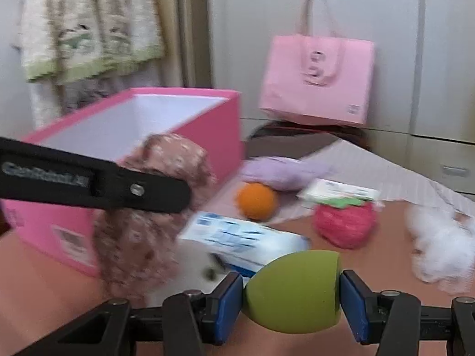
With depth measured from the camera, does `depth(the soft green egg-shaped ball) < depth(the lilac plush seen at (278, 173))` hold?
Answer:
yes
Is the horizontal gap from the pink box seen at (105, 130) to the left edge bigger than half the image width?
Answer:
no
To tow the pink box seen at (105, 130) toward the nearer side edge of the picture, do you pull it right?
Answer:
no
